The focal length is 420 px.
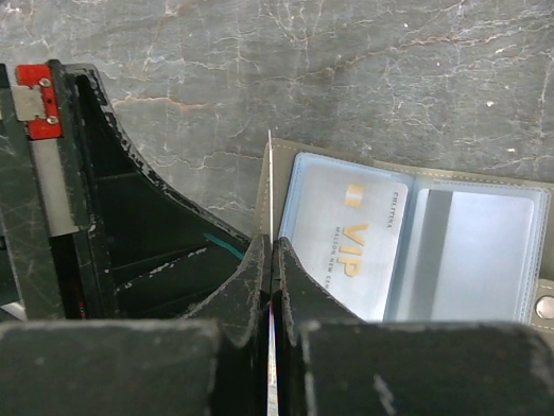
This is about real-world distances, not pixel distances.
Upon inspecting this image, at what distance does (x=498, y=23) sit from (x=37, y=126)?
21.6 cm

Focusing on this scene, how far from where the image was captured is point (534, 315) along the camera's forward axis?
0.179 meters

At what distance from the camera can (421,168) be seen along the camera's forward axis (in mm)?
220

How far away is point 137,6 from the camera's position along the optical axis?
0.301m

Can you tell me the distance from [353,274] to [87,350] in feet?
0.611

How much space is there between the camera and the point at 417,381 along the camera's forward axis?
1.25 inches

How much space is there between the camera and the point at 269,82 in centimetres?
25.6

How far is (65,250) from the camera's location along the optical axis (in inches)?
5.16

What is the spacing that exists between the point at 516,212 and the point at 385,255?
62mm

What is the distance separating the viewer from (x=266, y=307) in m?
0.090

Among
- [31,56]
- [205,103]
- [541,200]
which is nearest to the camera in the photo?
[541,200]

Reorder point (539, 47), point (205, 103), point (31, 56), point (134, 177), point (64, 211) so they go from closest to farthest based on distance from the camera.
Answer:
point (64, 211)
point (134, 177)
point (539, 47)
point (205, 103)
point (31, 56)

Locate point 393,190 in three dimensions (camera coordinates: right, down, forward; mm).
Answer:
(58, -9, 209)

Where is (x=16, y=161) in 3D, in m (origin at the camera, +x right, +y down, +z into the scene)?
(-0.070, -0.012, 0.111)

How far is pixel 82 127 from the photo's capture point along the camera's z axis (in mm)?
128

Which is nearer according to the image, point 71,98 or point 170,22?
point 71,98

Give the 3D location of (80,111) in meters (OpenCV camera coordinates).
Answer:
(-0.061, -0.030, 0.127)

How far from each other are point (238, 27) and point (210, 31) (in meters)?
0.021

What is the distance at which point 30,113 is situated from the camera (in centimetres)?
11.0

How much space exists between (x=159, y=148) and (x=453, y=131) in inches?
7.35

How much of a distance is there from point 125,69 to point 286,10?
127mm

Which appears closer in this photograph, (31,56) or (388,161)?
(388,161)

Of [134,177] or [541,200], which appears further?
[541,200]
